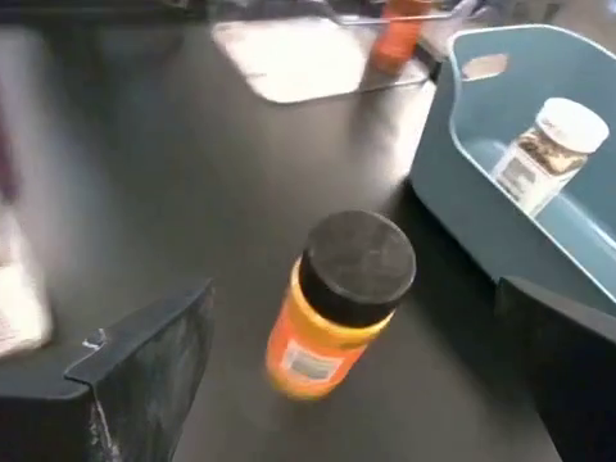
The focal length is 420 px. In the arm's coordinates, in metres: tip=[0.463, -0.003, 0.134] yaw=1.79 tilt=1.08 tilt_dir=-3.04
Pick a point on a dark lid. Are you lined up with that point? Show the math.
Dark lid: pixel (342, 302)
Going straight down, the gripper lands at: (288, 439)
Error right in the image ≈ 0.003 m
Error up in the image ≈ 0.021 m
Image right, in the arm's axes = (cos(yaw), sin(yaw)) = (cos(1.79), sin(1.79)) = (-0.217, 0.976)
Image up, in the arm's axes = (-sin(yaw), cos(yaw)) = (-0.976, -0.217)
Move = error right × image right + error up × image up = 0.003 × (-0.217, 0.976) + 0.021 × (-0.976, -0.217) = (-0.021, -0.002) m
Target = tip + move = (0.463, -0.003) + (-0.021, -0.002) = (0.442, -0.005) m
Length of the move = √((-0.021)² + (-0.002)²) = 0.021 m
Lined up (within 0.02 m)? 0.021 ≥ 0.02, so no
